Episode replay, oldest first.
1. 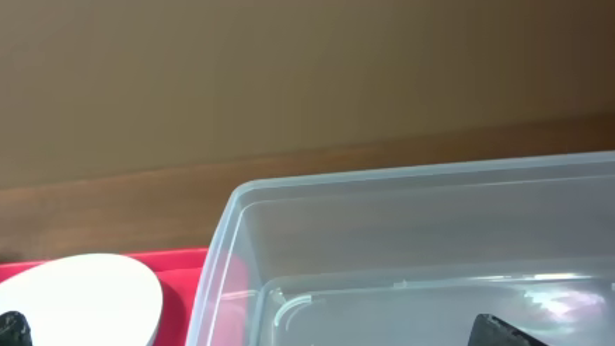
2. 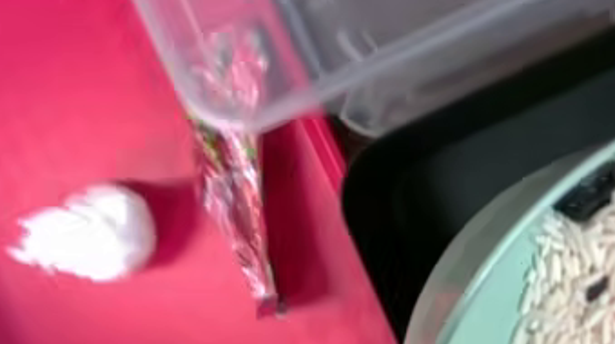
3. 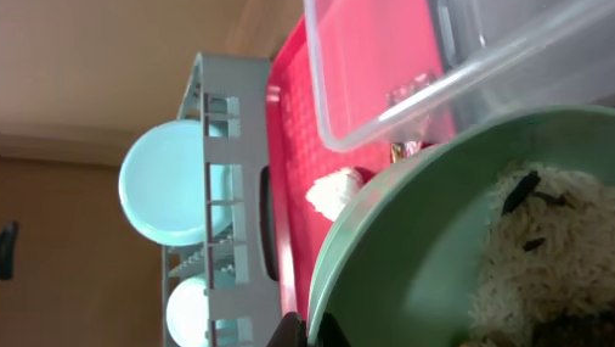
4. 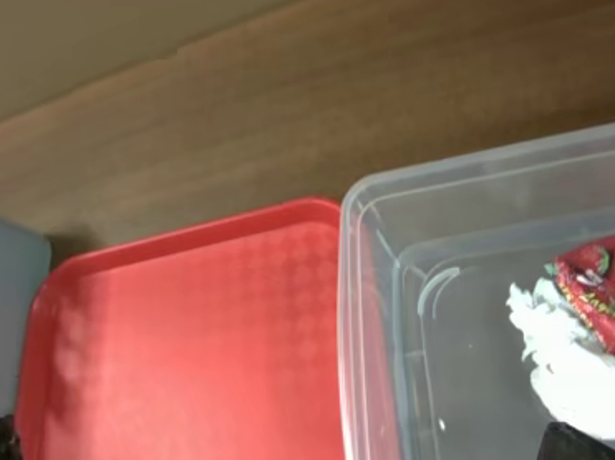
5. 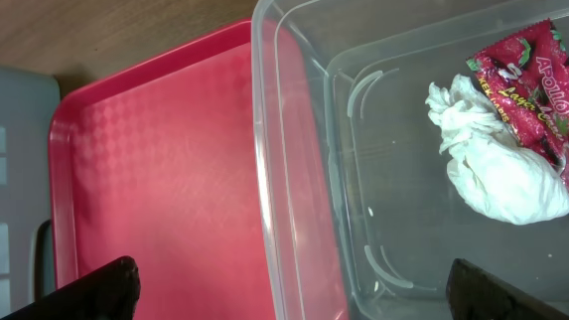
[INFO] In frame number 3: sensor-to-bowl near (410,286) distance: 12 cm.
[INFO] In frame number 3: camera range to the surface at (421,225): 12 cm.
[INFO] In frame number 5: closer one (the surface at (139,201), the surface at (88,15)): The surface at (139,201).
